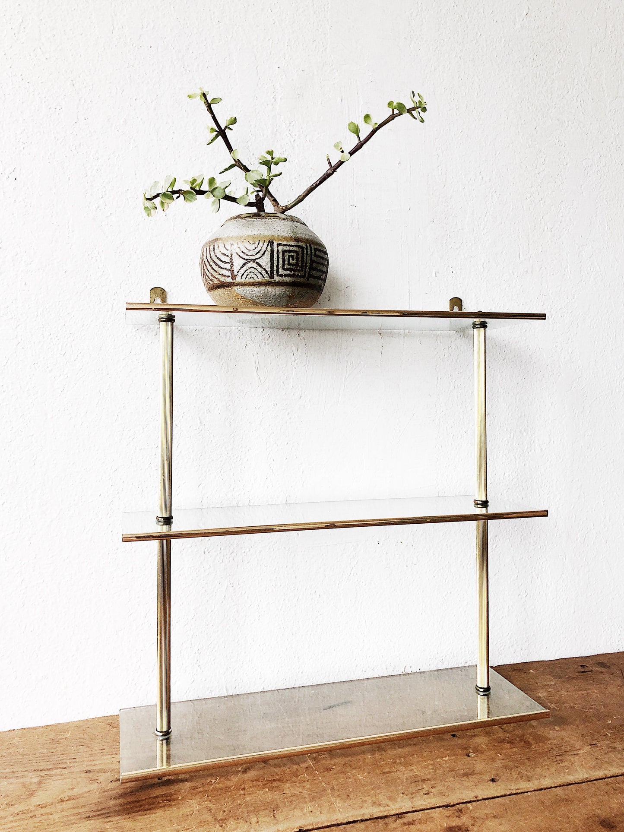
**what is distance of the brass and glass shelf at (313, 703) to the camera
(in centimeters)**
88.3 cm

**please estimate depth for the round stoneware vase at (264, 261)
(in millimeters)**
790 mm

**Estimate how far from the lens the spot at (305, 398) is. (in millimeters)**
928 mm

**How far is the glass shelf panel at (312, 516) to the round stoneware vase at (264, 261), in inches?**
9.5 in

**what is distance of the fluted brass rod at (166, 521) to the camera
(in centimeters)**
80.3 cm

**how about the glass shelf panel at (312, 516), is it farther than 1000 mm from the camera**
no

